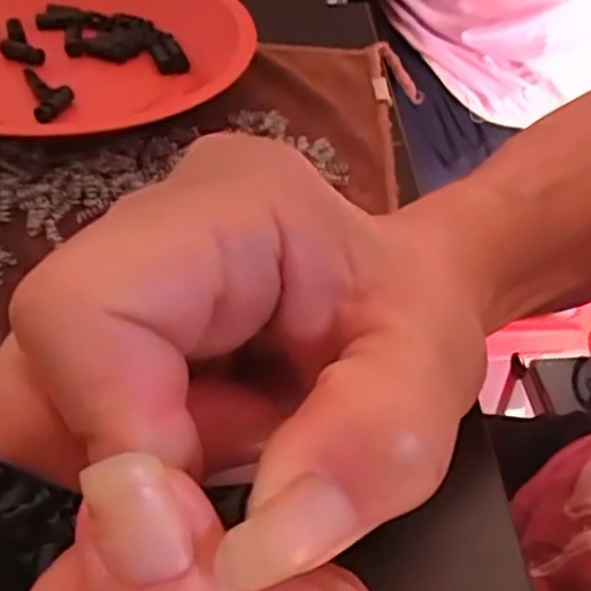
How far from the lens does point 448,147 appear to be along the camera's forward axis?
2.878 ft

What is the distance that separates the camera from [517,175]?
239 mm

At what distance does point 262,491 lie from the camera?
0.377 ft

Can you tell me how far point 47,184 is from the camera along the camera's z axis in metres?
0.36

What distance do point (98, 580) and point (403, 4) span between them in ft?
2.93

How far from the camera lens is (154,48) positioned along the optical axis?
0.45m

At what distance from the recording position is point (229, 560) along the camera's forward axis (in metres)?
0.11

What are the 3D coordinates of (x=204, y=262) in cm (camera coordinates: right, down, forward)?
(-1.4, -0.5, 12.5)

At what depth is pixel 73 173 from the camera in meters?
0.36

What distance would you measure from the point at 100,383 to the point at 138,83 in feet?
1.12

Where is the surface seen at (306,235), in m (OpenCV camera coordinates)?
(0.002, -0.010, 0.137)

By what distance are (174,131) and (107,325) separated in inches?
11.51

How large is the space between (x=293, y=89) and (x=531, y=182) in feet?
0.71

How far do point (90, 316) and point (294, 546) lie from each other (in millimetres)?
45

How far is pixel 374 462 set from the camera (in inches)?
4.63

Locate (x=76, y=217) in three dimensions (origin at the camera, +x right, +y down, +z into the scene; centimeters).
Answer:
(-9.5, -3.3, 35.3)

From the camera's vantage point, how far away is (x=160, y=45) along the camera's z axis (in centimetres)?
45.2

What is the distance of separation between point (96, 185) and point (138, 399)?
25.8cm
